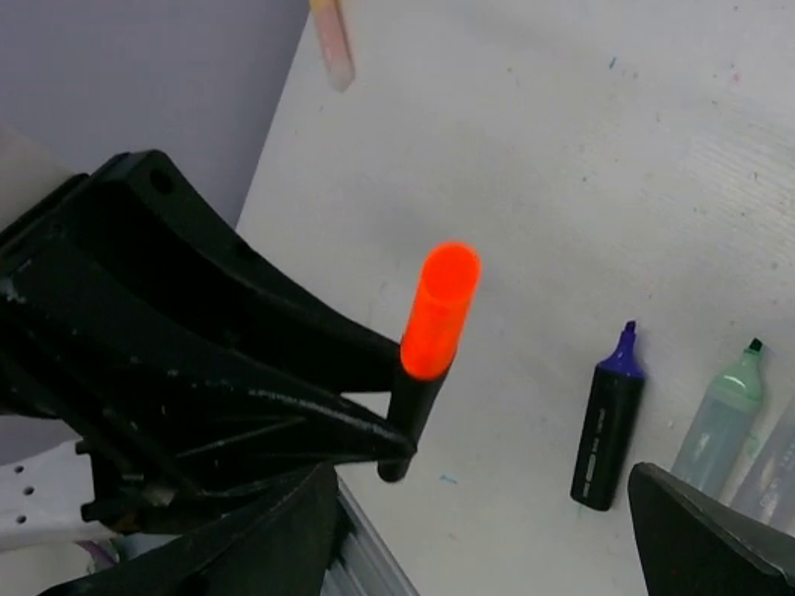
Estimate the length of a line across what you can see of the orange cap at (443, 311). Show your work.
Real span ≈ 1.4 cm
Edges: (414, 302), (465, 318)
Span in pixels = √((465 − 414)² + (318 − 302)²) = 53 px
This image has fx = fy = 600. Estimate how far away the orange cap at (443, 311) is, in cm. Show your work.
Distance from the camera = focal length × real span / span in pixels = 600 × 1.4 / 53 = 15.8 cm
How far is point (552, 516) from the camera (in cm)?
34.0
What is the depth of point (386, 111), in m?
0.460
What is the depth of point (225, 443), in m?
0.198
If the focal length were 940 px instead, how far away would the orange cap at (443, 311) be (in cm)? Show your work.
Distance from the camera = focal length × real span / span in pixels = 940 × 1.4 / 53 = 24.8 cm
